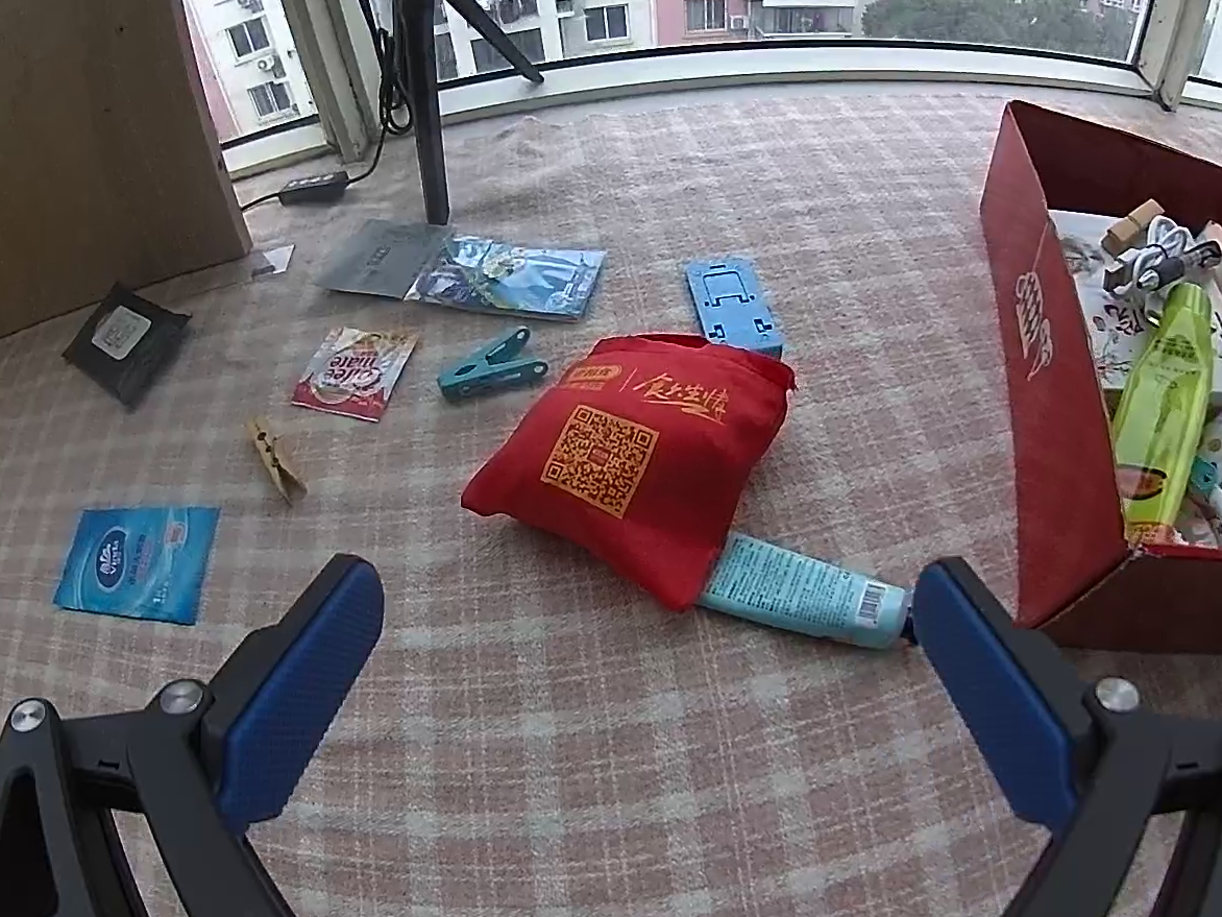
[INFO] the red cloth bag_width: 8.9 cm
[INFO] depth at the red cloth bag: 23.8 cm
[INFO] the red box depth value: 16.8 cm
